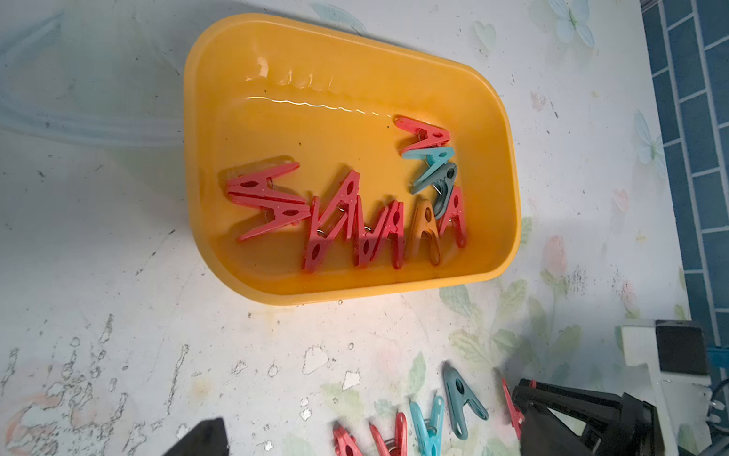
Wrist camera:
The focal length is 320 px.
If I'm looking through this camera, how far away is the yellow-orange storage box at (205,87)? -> 19.6 centimetres.
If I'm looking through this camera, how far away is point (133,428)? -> 19.6 centimetres.
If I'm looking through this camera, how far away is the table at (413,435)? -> 27.1 centimetres.
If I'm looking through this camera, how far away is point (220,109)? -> 23.5 centimetres.
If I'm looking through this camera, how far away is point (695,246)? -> 51.6 centimetres.
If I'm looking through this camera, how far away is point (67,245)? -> 19.7 centimetres.
